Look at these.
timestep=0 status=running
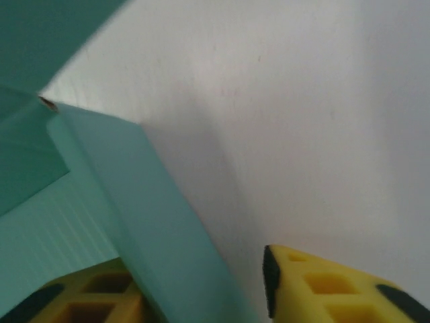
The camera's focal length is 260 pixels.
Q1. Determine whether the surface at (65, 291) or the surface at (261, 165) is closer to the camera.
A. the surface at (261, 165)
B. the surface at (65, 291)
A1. B

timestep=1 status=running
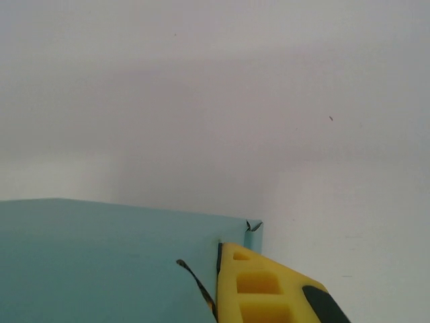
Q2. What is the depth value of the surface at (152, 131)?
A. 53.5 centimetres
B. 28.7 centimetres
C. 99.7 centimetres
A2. B

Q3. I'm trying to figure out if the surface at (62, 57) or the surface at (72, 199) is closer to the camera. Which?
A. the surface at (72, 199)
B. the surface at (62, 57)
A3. A

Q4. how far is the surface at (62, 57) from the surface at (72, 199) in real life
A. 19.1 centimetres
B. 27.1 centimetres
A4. A

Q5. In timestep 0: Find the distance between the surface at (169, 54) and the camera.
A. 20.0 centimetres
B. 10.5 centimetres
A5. B

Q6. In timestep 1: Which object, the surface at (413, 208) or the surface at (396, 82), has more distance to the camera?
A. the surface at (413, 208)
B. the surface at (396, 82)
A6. B

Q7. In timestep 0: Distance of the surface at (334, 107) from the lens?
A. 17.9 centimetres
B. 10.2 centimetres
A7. B

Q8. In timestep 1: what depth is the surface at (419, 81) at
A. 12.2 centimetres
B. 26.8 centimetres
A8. B

